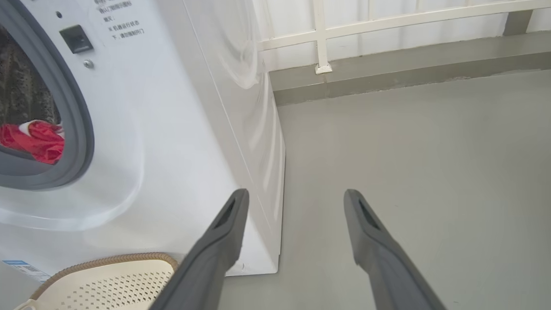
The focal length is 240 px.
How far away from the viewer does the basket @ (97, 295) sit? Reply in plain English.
Approximately 48.2 centimeters.
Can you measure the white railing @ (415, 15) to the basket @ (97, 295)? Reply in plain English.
~141.2 centimeters
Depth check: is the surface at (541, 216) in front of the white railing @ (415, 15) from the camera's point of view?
yes
